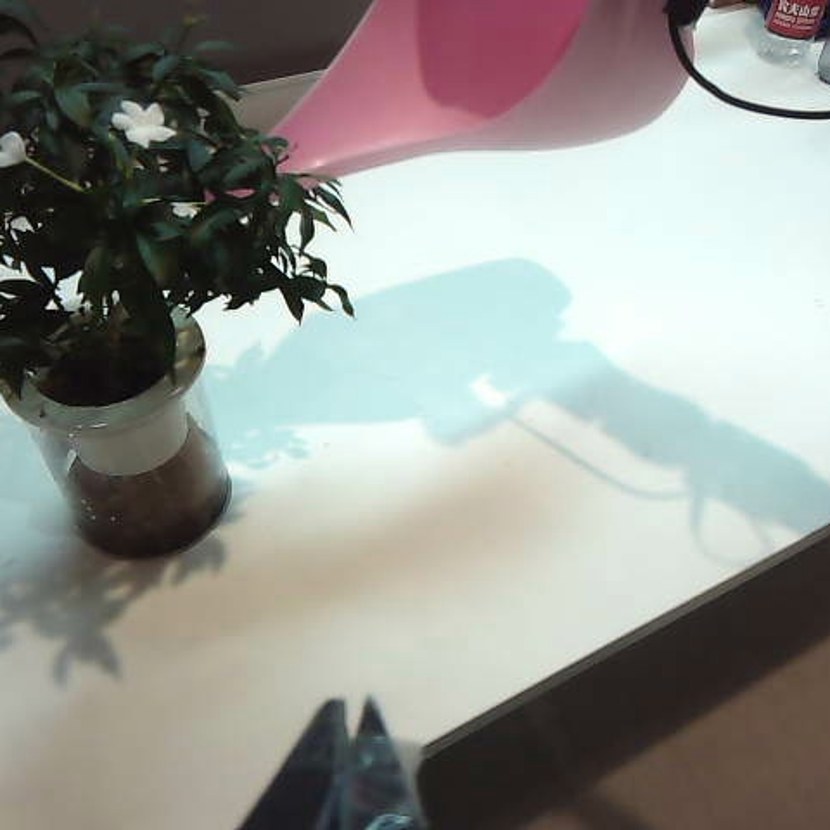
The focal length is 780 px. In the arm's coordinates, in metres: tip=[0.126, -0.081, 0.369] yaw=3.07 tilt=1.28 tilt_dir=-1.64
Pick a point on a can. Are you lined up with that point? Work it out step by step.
Can: at (467, 76)
Spot straight below the gripper: below the picture
Offset right in the picture ≈ 0.027 m
Offset up in the picture ≈ 0.414 m
Picture right, in the arm's axes = (cos(yaw), sin(yaw)) = (cos(3.07), sin(3.07)) = (-0.997, 0.072)
Picture up, in the arm's axes = (-sin(yaw), cos(yaw)) = (-0.072, -0.997)
Move = offset right × picture right + offset up × picture up = 0.027 × (-0.997, 0.072) + 0.414 × (-0.072, -0.997) = (-0.057, -0.411) m
Target = tip + move = (0.126, -0.081) + (-0.057, -0.411) = (0.069, -0.492) m
Length of the move = √((-0.057)² + (-0.411)²) = 0.415 m
Lined up (within 0.02 m)? 0.415 ≥ 0.02, so no
